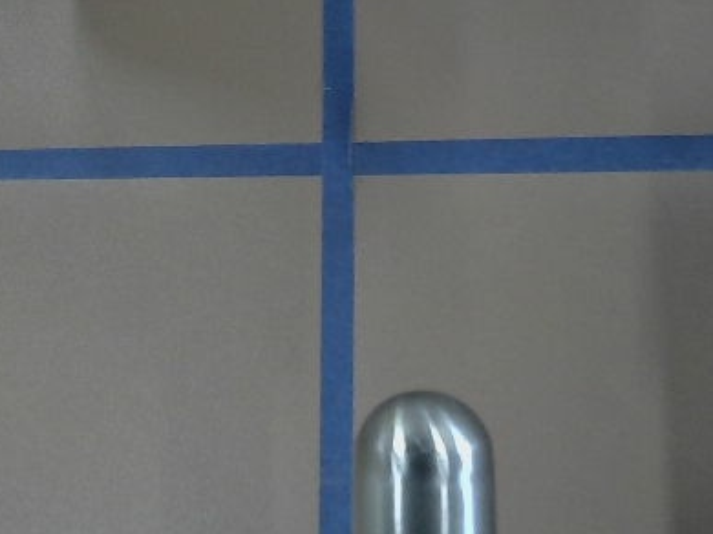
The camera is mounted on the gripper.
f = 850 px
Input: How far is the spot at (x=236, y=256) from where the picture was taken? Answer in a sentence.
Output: Along the camera's viewing axis, the spot at (x=236, y=256) is 25.8 centimetres out.
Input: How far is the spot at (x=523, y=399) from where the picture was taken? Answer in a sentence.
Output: Along the camera's viewing axis, the spot at (x=523, y=399) is 23.7 centimetres out.
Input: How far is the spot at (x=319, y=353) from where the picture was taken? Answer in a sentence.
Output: Along the camera's viewing axis, the spot at (x=319, y=353) is 25.2 centimetres out.
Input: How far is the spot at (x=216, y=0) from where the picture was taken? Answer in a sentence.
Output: Along the camera's viewing axis, the spot at (x=216, y=0) is 26.0 centimetres out.
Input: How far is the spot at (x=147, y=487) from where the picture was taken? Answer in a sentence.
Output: Along the camera's viewing axis, the spot at (x=147, y=487) is 26.4 centimetres out.
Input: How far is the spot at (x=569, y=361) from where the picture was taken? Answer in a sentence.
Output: Along the camera's viewing axis, the spot at (x=569, y=361) is 23.5 centimetres out.
